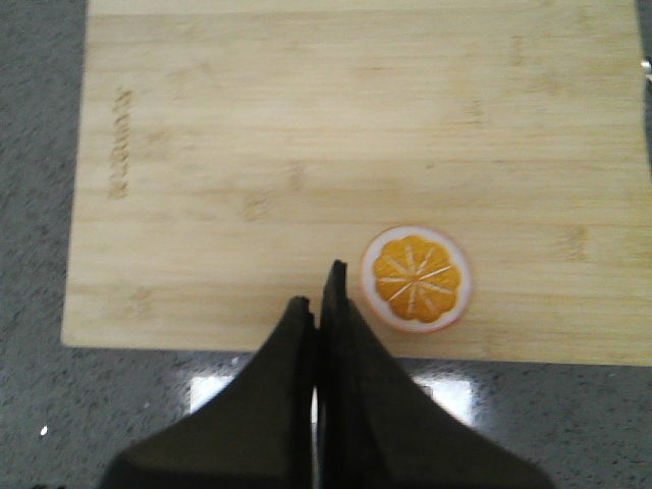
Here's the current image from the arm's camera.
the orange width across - 6 cm
